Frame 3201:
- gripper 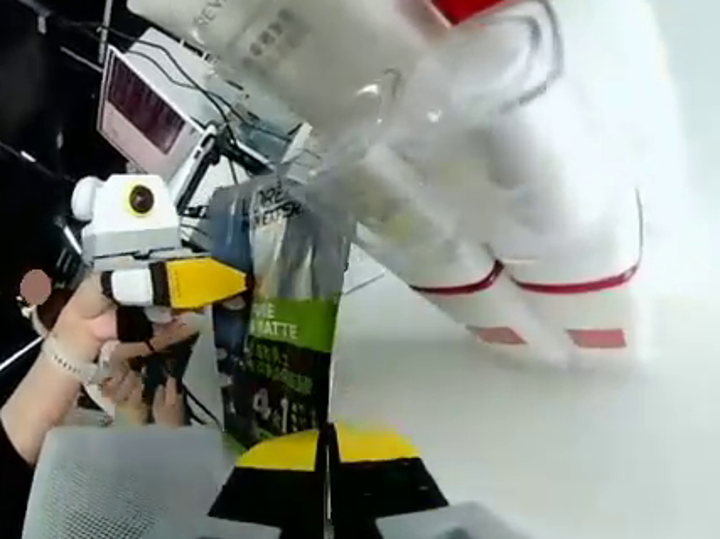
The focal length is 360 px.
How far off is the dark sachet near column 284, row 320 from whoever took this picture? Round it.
15 centimeters
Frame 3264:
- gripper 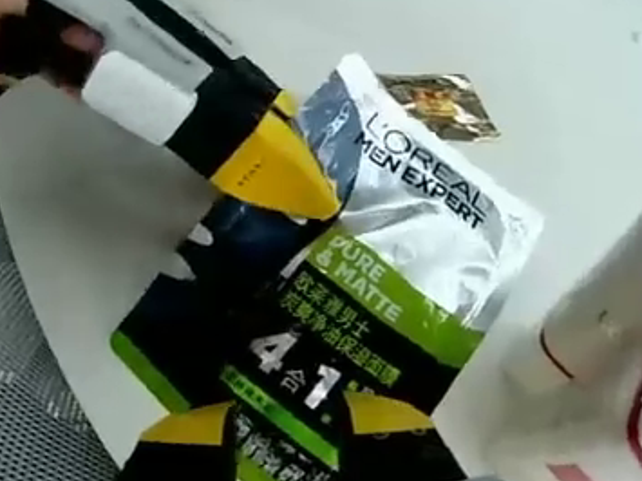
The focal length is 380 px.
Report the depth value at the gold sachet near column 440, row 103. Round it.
20 centimeters
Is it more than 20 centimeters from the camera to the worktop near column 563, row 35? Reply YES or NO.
YES
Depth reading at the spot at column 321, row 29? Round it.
26 centimeters
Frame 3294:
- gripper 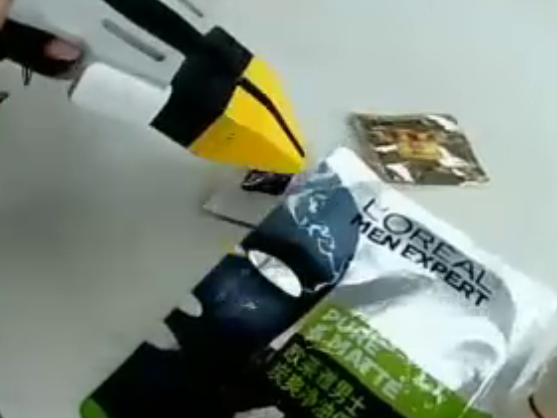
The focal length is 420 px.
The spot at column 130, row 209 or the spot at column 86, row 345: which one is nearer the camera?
The spot at column 86, row 345
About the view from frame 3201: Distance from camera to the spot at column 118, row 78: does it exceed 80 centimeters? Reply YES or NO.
NO
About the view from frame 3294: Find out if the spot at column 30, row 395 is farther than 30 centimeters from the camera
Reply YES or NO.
NO
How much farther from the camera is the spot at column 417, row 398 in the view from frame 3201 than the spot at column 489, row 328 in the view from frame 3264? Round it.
3 centimeters
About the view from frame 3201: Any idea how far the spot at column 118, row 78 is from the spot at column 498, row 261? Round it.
67 centimeters
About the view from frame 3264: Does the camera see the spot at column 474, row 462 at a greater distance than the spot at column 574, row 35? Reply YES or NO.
NO
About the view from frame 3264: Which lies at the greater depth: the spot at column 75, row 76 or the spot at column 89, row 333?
The spot at column 89, row 333
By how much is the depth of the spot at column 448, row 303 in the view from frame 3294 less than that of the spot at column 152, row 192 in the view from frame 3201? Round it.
9 centimeters
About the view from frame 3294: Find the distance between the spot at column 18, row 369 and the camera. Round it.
14 centimeters
